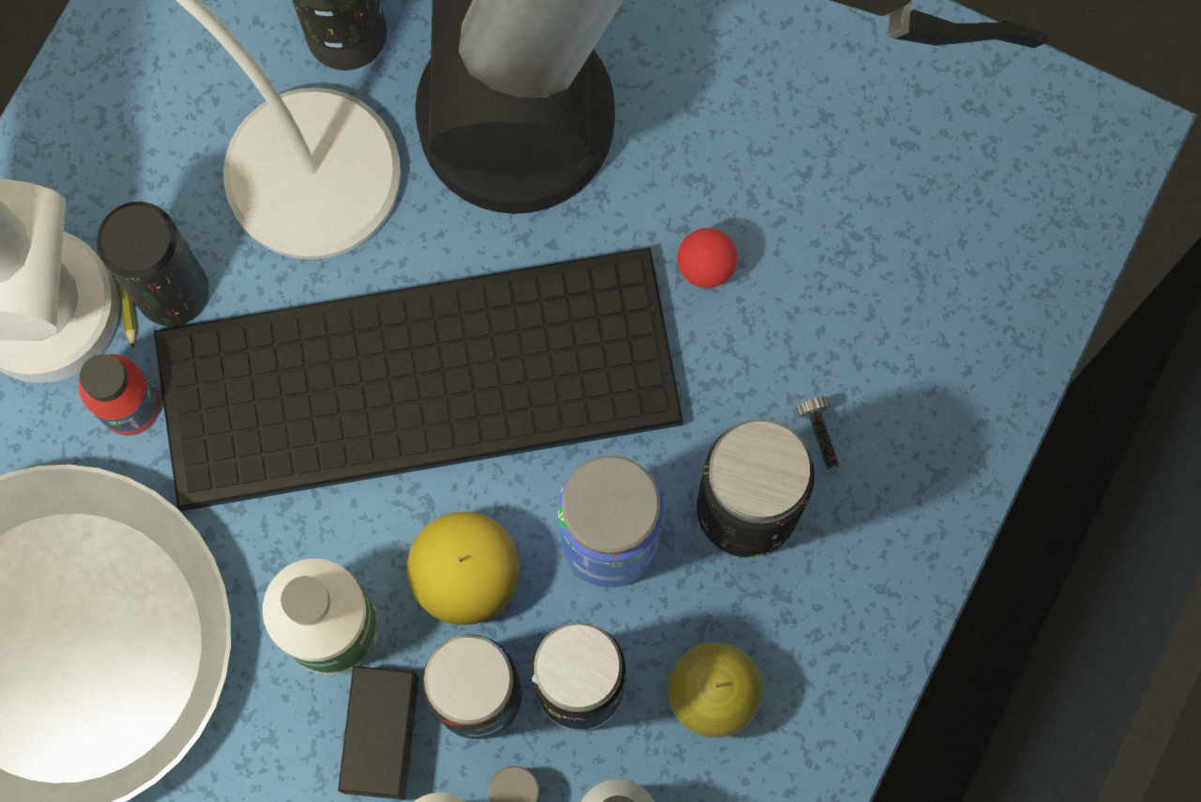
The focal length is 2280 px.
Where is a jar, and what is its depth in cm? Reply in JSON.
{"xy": [579, 675], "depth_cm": 142.9}
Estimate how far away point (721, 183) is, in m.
1.65
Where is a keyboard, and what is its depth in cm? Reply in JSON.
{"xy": [416, 378], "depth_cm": 160.3}
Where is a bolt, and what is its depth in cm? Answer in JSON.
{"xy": [820, 428], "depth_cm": 159.3}
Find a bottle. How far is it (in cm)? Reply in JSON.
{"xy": [118, 393], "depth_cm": 152.8}
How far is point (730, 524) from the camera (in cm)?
147.9
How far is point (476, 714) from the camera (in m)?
1.46
